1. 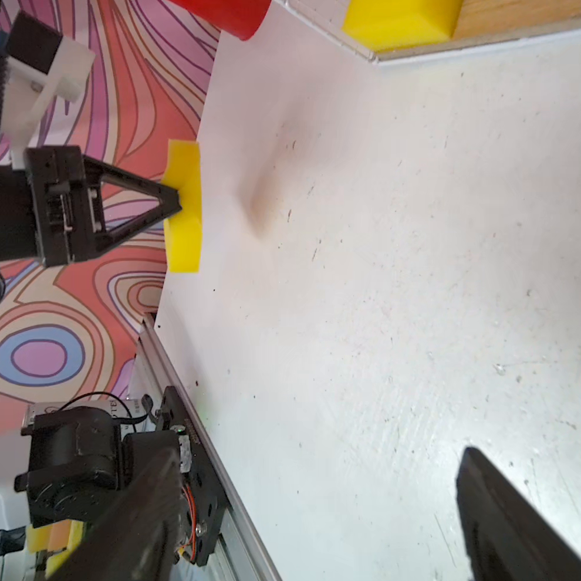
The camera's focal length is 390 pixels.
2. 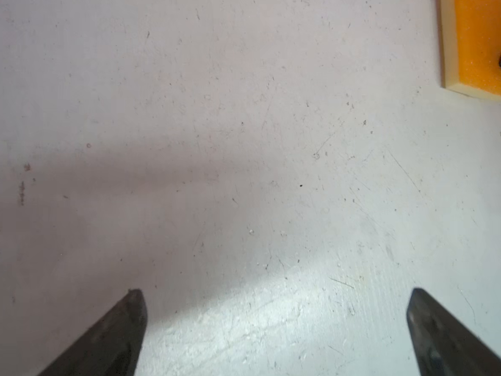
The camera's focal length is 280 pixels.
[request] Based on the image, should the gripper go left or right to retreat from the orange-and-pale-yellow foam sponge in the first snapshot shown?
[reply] right
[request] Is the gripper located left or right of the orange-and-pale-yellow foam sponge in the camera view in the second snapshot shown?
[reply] left
